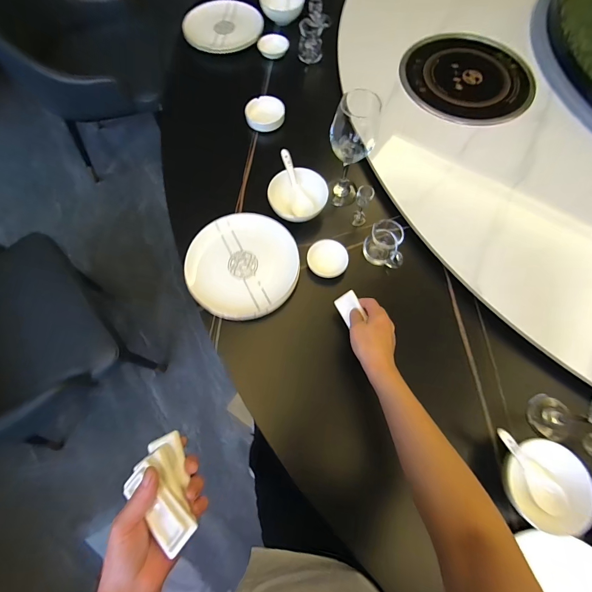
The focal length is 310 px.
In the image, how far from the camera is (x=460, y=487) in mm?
308

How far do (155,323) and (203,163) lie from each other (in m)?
0.831

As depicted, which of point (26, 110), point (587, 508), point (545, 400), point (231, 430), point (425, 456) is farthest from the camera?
point (26, 110)

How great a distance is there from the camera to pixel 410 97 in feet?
2.338

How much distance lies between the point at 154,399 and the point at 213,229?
3.078 ft

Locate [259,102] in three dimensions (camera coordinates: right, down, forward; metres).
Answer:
(-0.082, -0.432, 0.698)

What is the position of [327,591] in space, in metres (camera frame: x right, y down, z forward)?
(0.038, 0.362, 0.383)

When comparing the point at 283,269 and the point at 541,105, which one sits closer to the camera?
the point at 283,269

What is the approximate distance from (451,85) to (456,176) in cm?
25.8

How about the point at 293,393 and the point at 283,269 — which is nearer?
the point at 283,269

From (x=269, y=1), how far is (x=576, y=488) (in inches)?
47.62

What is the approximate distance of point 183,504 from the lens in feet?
1.028

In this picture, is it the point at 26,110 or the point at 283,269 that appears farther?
the point at 26,110

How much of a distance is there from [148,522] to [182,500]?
34mm

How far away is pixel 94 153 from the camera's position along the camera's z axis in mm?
1634

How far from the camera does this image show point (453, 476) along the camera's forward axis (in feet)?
1.038

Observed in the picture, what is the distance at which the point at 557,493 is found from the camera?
43.9 centimetres

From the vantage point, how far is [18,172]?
152.7cm

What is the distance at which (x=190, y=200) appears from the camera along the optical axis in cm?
69.4

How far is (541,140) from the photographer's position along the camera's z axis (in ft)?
2.218

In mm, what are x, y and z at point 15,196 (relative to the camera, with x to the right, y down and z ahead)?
(-1356, -479, 1508)

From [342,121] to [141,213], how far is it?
52.37 inches

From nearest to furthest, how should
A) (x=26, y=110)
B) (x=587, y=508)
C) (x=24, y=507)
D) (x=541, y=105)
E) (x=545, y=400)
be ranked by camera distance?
(x=587, y=508) < (x=545, y=400) < (x=541, y=105) < (x=24, y=507) < (x=26, y=110)
